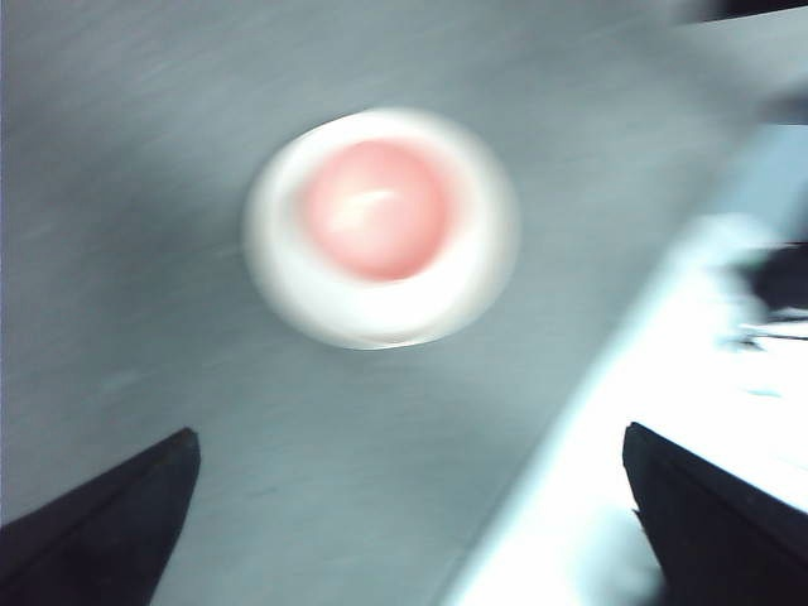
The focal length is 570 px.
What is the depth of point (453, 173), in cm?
49.5
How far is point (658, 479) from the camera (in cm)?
10.5
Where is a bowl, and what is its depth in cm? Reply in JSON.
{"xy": [376, 208], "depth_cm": 48.2}
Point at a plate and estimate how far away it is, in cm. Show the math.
Location: (467, 270)
Opposite edges: (244, 229), (515, 229)
Size in the image = 515 - 244 = 271 px
True size ≈ 23.0 cm
Distance from the camera = focal length × true size / size in the image = 570 × 23.0 / 271 = 48.4 cm
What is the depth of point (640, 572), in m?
0.447
